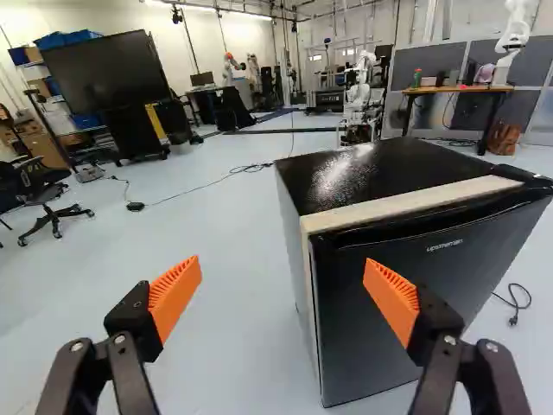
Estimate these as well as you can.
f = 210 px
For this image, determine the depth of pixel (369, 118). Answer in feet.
~9.0 feet
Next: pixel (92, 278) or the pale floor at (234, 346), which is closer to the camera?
the pale floor at (234, 346)
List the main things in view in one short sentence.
There is a small black fridge, a large dark screen on a stand, an office chair, a wooden-topped table, white robot arms, cables and a pair of orange gripper fingers.
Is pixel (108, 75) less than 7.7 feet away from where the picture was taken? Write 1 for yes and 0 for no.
0
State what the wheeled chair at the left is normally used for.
Sitting on
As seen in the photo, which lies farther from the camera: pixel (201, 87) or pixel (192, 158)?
pixel (201, 87)
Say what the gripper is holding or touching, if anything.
Nothing
